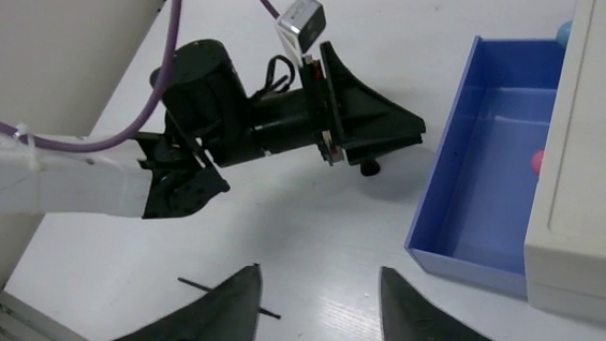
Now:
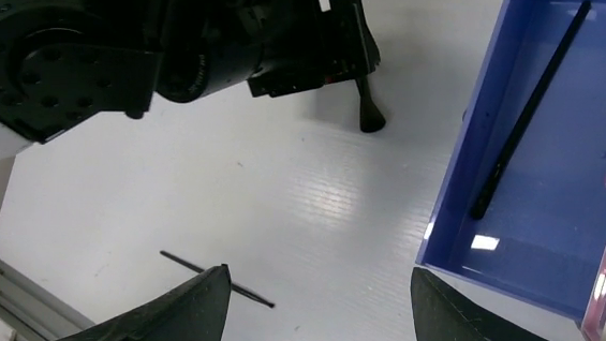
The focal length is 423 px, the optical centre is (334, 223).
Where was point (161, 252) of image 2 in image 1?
[179, 279]
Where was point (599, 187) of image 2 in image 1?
hidden
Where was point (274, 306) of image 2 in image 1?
[280, 317]
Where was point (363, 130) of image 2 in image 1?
[363, 174]
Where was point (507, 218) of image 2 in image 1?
[475, 232]
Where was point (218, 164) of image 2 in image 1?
[239, 205]
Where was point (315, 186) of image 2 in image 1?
[322, 217]
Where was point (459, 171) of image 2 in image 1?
[436, 185]
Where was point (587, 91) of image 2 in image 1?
[526, 143]
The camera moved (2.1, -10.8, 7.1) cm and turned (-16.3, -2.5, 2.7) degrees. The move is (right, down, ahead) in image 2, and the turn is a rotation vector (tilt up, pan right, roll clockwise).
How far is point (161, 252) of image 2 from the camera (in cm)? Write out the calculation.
Match in image 1: (179, 279)
Lens distortion: small
With the camera's turn undone = (179, 279) rotated by (16.3, 2.5, -2.7) degrees = (200, 165)
Parallax in y = 165 − 252 = -87 px
Pixels from centre = 165 − 223 = -58 px
Depth = (focal length × move down − pixels from centre × move ahead) / parallax = (423 × (-10.8) − (-58) × 7.1) / (-87) = (-4568.4 − (-411.8)) / (-87) = -4156.6 / (-87) = 47.8 cm
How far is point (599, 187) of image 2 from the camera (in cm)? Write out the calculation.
Match in image 1: hidden, so can't triangulate
Depth by eye ≈ 29.2 cm
